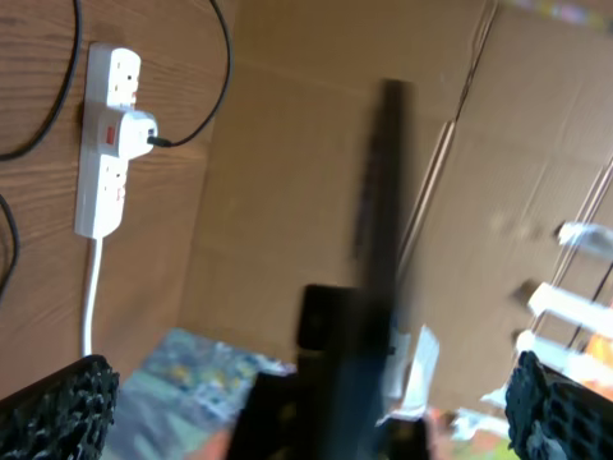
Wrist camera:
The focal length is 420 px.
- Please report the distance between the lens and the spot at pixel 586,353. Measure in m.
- Approximately 0.852 m.
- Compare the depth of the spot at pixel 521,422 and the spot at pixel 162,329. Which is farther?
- The spot at pixel 162,329.
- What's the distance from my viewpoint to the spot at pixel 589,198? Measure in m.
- Approximately 0.766 m.
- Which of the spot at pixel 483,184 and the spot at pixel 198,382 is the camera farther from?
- The spot at pixel 198,382.
